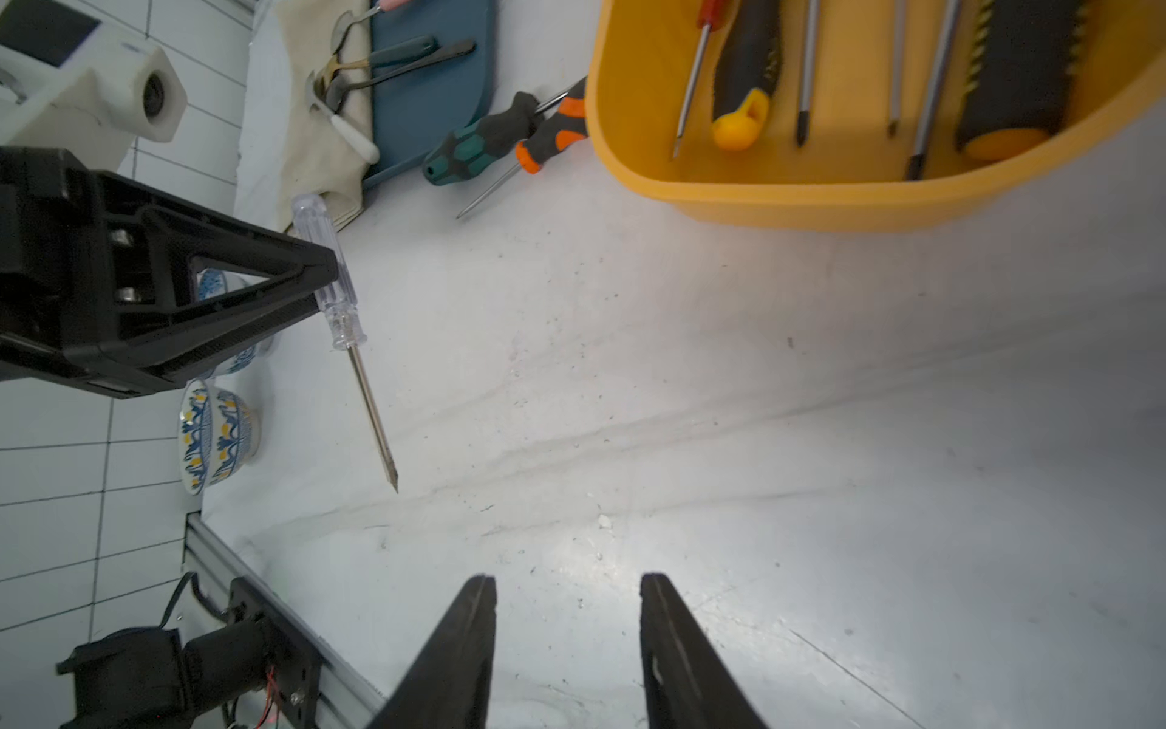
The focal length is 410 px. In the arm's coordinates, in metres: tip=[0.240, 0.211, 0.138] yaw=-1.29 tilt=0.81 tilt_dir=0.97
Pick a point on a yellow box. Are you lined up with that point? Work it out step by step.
Yellow box: pixel (726, 193)
Where the gripper would land if lowered straight down: (711, 508)
Error right in the picture ≈ 0.027 m
Error up in the picture ≈ 0.110 m
Picture right, in the arm's axes = (cos(yaw), sin(yaw)) = (cos(-1.29), sin(-1.29)) = (0.277, -0.961)
Picture up, in the arm's axes = (-sin(yaw), cos(yaw)) = (0.961, 0.277)
Move = error right · picture right + error up · picture up = 0.027 · (0.277, -0.961) + 0.110 · (0.961, 0.277) = (0.113, 0.005) m
New position = tip + move = (0.240, 0.211) + (0.113, 0.005) = (0.353, 0.216) m
Distance to move = √(0.113² + 0.005²) = 0.113 m
Lined up (within 0.02 m)? 0.113 ≥ 0.02, so no
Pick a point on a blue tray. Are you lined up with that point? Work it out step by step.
Blue tray: pixel (427, 102)
Where the gripper would land if lowered straight down: (711, 508)
Error right in the picture ≈ -0.218 m
Error up in the picture ≈ 0.284 m
Picture right, in the arm's axes = (cos(yaw), sin(yaw)) = (cos(-1.29), sin(-1.29)) = (0.277, -0.961)
Picture up, in the arm's axes = (-sin(yaw), cos(yaw)) = (0.961, 0.277)
Move = error right · picture right + error up · picture up = -0.218 · (0.277, -0.961) + 0.284 · (0.961, 0.277) = (0.213, 0.288) m
New position = tip + move = (0.240, 0.211) + (0.213, 0.288) = (0.453, 0.499) m
Distance to move = √(0.213² + 0.288²) = 0.358 m
Lined up (within 0.02 m)? 0.358 ≥ 0.02, so no
